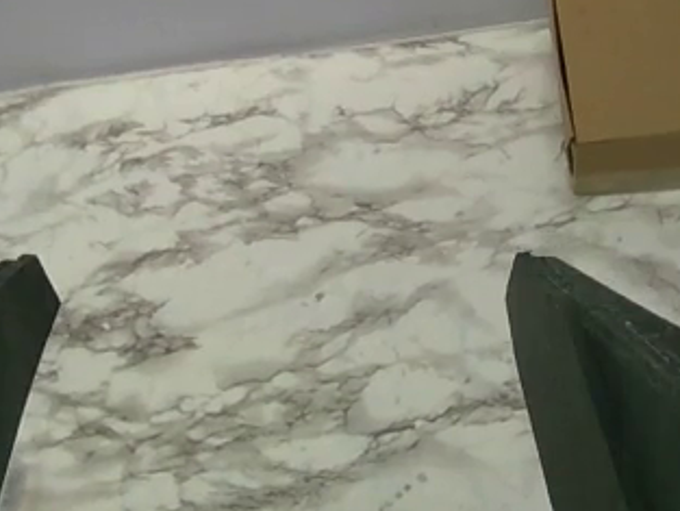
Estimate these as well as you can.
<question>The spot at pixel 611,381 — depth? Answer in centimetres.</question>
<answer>10.9</answer>
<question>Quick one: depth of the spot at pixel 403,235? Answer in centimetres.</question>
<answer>69.6</answer>
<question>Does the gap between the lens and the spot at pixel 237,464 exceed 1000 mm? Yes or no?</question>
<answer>no</answer>
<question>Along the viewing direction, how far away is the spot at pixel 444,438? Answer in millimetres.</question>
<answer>595</answer>
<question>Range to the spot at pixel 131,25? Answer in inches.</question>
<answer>33.9</answer>
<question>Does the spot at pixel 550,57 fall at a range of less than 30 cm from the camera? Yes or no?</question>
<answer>no</answer>
